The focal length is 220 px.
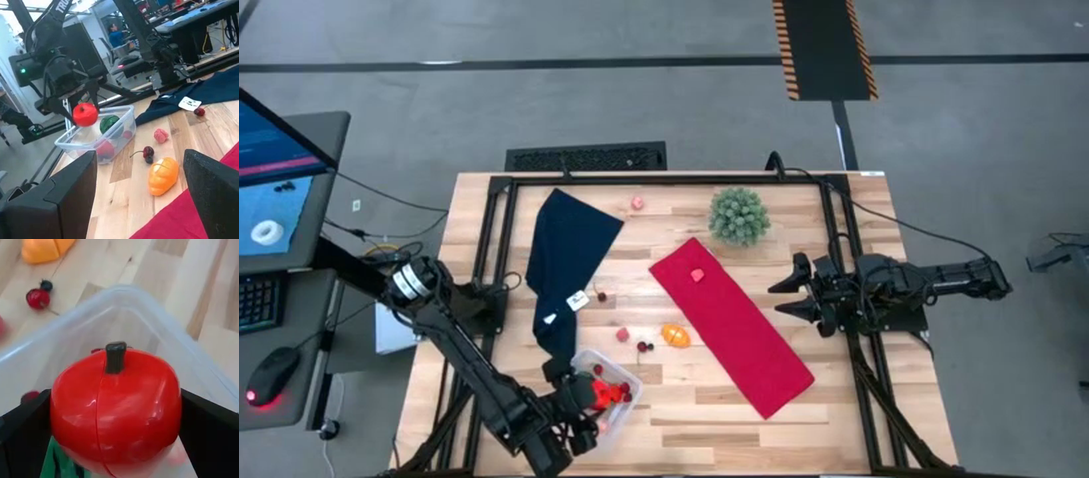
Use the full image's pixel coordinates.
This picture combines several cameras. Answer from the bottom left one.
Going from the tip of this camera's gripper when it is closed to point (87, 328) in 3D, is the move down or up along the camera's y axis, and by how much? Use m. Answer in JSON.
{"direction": "up", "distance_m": 0.052}

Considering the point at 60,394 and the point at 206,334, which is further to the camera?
the point at 206,334

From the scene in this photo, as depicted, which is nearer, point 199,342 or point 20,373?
point 20,373

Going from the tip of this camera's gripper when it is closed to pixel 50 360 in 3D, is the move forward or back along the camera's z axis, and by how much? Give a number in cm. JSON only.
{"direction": "forward", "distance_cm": 10.0}

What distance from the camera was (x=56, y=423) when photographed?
0.08 m

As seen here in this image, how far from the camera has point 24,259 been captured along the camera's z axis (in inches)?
9.84

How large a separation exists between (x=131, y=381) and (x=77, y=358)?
0.14 metres

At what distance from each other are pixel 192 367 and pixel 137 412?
0.502 ft

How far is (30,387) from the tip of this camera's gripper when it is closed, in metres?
0.12

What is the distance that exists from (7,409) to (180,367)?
0.563 ft

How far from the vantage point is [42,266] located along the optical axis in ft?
0.81

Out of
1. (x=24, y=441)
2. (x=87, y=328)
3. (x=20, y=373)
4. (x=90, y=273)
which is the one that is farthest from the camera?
(x=90, y=273)

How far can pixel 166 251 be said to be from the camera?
0.26m

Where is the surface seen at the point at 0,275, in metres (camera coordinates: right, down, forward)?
(-0.141, -0.099, 0.241)

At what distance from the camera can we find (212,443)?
7.7 cm

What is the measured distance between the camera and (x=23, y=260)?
0.819 ft

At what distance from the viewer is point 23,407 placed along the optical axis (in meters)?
0.08

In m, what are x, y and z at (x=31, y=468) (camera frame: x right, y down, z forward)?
(-0.031, 0.039, 0.072)

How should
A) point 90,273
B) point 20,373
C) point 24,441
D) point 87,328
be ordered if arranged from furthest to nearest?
1. point 90,273
2. point 87,328
3. point 20,373
4. point 24,441

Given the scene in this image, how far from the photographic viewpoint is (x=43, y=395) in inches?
3.63

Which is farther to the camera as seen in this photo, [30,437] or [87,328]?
[87,328]

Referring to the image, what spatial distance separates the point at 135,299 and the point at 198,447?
182 millimetres

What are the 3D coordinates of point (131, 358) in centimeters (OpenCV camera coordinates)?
(0.5, 0.0, 9.2)

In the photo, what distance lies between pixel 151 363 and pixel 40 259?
21.5 cm

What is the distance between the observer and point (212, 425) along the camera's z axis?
0.08m

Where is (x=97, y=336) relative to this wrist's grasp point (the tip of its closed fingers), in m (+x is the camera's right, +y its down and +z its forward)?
(-0.019, -0.042, 0.112)

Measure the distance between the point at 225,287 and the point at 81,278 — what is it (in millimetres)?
160
